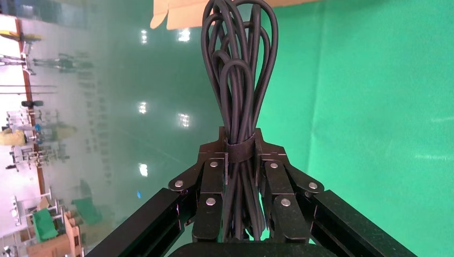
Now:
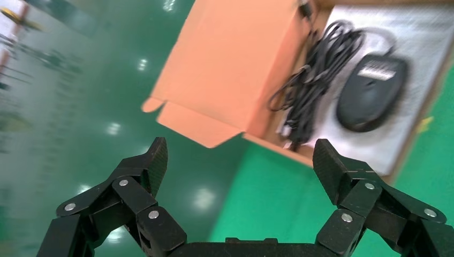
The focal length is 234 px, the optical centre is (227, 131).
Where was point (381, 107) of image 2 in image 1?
out of view
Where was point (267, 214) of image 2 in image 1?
[294, 67]
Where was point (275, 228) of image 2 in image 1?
[304, 74]
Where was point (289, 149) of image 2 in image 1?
out of view
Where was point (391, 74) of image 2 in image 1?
out of view
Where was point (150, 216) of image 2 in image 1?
on the gripper
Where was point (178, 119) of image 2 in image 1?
[186, 17]
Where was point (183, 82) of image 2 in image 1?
out of view
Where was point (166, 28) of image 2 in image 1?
out of view
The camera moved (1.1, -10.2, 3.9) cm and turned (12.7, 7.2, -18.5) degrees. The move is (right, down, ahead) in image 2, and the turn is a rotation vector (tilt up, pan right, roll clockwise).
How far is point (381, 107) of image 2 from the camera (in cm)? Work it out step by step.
In image 1: out of view, so can't triangulate
Depth ~ 23.2 cm
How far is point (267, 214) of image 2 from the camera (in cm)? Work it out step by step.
In image 1: (294, 67)
Lens distortion: small
Without the rotation = (294, 67) rotated by (-12.7, -7.2, 18.5) degrees = (270, 139)
Shift in y = 139 - 214 = -75 px
Pixels from centre = 139 - 131 = 8 px
Depth = (focal length * move down - pixels from centre * move ahead) / shift = (234 * (-10.2) - 8 * 3.9) / (-75) = (-2386.8 - 31.2) / (-75) = -2418 / (-75) = 32.2 cm
